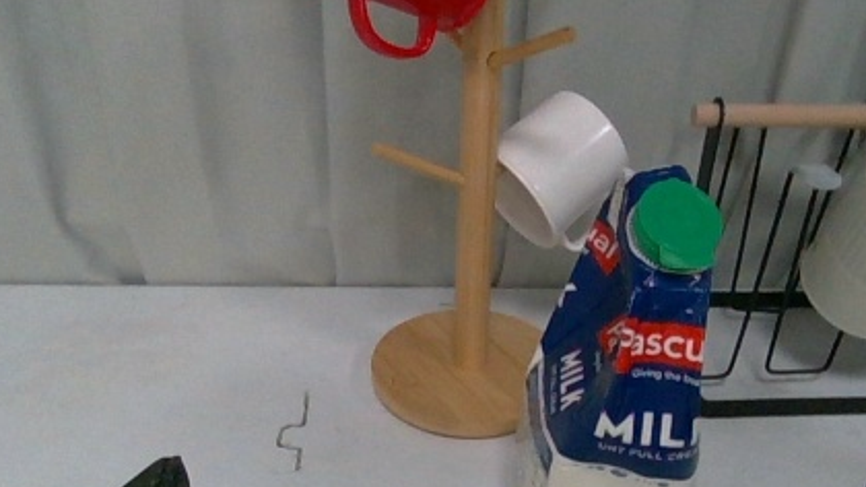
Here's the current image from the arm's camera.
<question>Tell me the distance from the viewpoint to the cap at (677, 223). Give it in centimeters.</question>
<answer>approximately 28.2 centimeters</answer>
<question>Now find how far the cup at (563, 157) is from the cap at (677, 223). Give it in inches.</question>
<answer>approximately 7.4 inches</answer>
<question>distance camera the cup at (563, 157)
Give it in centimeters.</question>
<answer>approximately 46.2 centimeters</answer>
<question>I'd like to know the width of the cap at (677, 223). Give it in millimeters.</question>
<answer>approximately 30 millimeters</answer>
